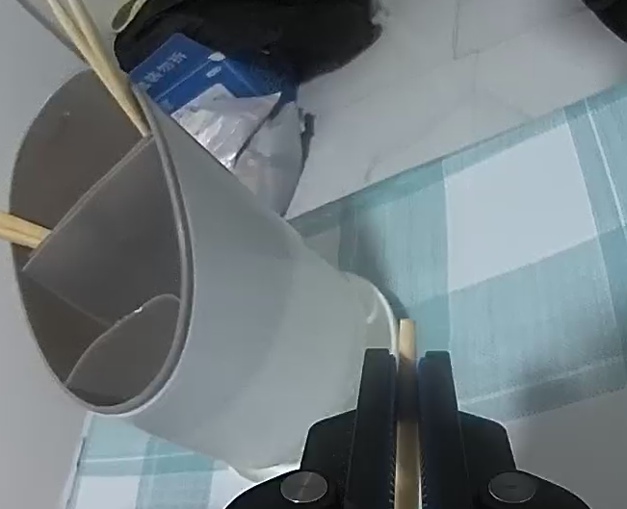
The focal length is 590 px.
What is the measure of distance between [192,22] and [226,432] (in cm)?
115.6

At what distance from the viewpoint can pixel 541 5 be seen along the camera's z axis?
3.421 ft

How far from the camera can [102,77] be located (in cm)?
20.5

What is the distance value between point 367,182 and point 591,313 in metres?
0.892

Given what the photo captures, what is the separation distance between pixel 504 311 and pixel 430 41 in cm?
111.1

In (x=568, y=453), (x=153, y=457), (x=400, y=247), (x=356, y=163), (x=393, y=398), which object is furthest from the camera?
(x=356, y=163)

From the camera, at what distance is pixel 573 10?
97.2cm

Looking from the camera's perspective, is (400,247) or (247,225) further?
(400,247)

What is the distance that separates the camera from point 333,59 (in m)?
1.394

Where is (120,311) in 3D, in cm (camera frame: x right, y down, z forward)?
(-8.8, 2.6, 25.9)

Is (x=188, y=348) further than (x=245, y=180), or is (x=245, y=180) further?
(x=245, y=180)

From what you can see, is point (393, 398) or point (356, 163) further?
point (356, 163)

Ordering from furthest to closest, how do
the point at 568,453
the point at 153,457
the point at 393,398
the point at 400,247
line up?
the point at 153,457 → the point at 400,247 → the point at 568,453 → the point at 393,398

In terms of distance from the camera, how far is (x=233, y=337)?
0.661 feet

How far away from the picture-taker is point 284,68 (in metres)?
1.370

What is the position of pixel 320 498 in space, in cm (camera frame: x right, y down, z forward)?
(0.0, 3.5, 8.0)

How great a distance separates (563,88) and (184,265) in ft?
2.864

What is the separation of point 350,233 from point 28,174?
0.598 feet

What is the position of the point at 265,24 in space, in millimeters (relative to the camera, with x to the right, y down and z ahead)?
(-117, -502, 1242)

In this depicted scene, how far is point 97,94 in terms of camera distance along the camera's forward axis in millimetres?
228

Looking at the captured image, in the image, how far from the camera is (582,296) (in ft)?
0.724

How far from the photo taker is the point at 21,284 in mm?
246

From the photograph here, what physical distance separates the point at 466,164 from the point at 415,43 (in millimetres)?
1048
